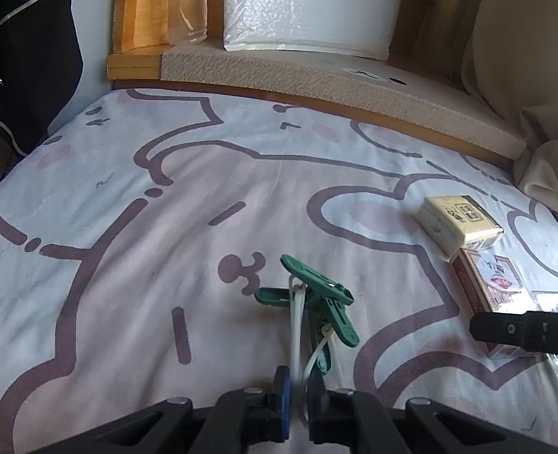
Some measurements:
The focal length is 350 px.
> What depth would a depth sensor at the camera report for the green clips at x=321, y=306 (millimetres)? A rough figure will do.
Maybe 166 mm.
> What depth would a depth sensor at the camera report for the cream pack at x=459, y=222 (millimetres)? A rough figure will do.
Maybe 257 mm.
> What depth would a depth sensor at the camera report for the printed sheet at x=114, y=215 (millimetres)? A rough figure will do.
Maybe 231 mm.
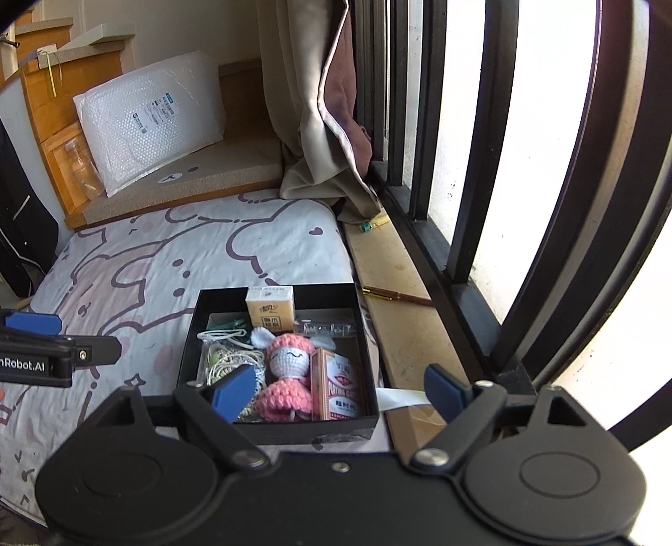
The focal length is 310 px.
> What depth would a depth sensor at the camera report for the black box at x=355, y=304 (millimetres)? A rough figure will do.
Maybe 372 mm.
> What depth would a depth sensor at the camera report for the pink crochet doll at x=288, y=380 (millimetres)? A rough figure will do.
Maybe 310 mm.
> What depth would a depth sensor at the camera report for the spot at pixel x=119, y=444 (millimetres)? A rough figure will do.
Maybe 49 mm.
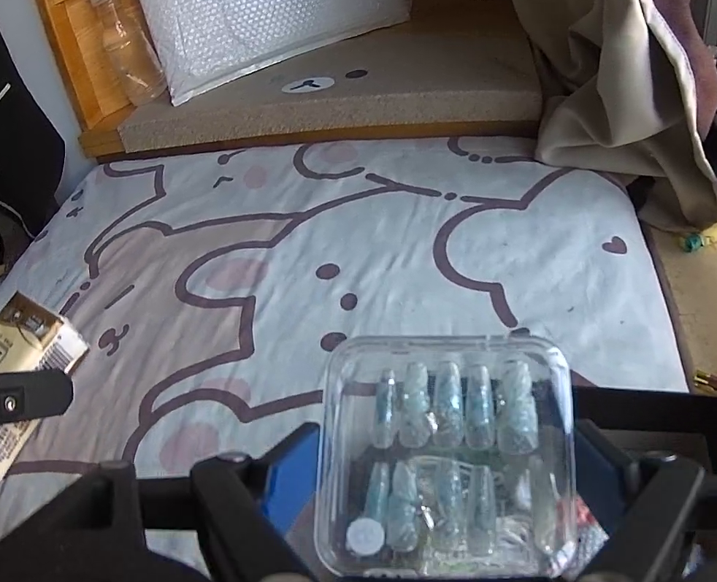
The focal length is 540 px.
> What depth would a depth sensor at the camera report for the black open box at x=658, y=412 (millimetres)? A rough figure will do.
Maybe 286 mm.
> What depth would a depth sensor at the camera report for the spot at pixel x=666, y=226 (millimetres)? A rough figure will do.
Maybe 530 mm.
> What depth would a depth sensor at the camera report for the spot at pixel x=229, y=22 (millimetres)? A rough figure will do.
Maybe 667 mm.
